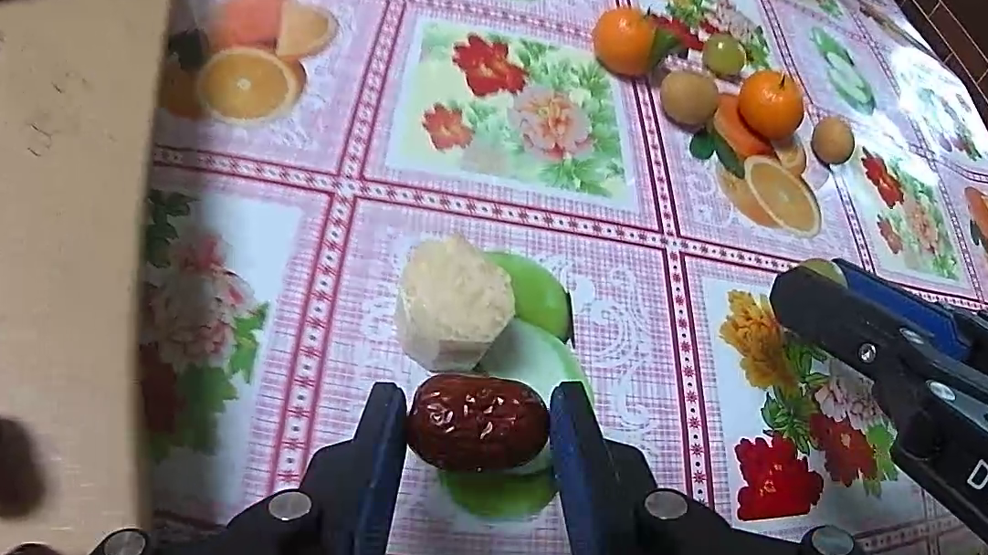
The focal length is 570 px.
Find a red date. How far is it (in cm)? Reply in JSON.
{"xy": [478, 420], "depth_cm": 11.4}
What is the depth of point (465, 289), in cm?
14.6
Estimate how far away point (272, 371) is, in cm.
15.2
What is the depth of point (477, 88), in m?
0.232
